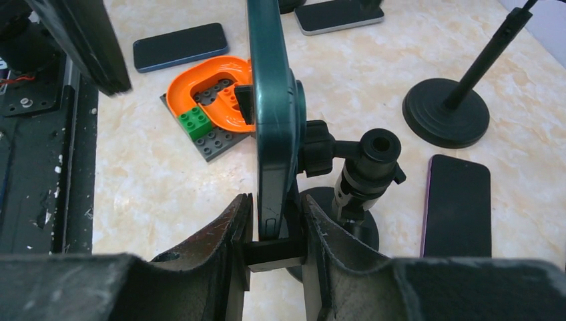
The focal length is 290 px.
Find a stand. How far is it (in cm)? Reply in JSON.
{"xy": [444, 108], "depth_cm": 38.5}
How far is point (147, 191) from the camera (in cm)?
34.9
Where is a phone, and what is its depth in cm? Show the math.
Pixel: (185, 46)
Endpoints: (134, 58), (225, 37)
Size in the image = √((225 - 134)² + (58 - 37)²) = 93 px
Actual size ≈ 14.5 cm
Distance = focal length × actual size / size in the image = 290 × 14.5 / 93 = 45.2 cm
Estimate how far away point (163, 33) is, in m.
0.483
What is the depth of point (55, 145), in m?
0.377
